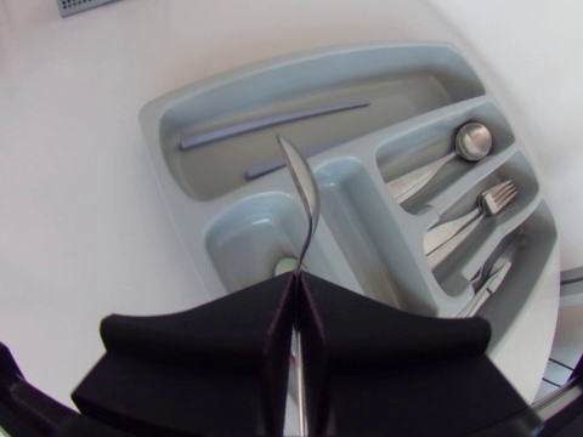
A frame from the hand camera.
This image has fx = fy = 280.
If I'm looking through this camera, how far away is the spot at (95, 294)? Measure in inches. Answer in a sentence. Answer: The estimated depth of the spot at (95, 294) from the camera is 5.7 inches.
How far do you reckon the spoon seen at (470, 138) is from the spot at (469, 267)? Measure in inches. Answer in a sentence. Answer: distance from the spoon seen at (470, 138) to the spot at (469, 267) is roughly 5.9 inches
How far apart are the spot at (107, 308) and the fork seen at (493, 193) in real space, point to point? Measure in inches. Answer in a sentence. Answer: The segment joining the spot at (107, 308) and the fork seen at (493, 193) has a length of 14.8 inches.
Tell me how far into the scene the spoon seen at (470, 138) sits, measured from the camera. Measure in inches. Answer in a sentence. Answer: The camera depth at the spoon seen at (470, 138) is 10.0 inches.
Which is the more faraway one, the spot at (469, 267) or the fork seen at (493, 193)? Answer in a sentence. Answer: In terms of distance to the camera, between the spot at (469, 267) and the fork seen at (493, 193) the larger belongs to the fork seen at (493, 193).
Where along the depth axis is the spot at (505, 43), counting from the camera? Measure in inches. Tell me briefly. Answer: The spot at (505, 43) is at a depth of 13.7 inches.
